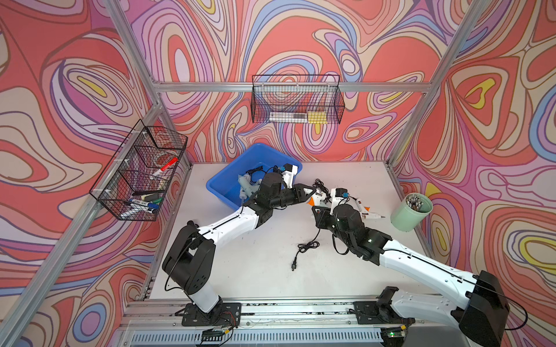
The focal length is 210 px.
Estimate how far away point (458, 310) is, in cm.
47.8
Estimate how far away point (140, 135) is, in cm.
79.4
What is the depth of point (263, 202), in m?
0.664
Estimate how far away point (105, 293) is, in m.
0.678
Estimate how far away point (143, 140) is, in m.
0.814
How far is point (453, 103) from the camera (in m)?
0.820
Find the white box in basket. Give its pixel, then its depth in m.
(293, 117), 0.848 m
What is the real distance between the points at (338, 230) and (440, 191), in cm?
57.7
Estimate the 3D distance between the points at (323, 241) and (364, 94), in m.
0.691
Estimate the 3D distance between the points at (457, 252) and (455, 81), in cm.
65.5
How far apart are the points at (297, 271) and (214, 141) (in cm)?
78.2
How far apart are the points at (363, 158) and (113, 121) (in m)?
1.195
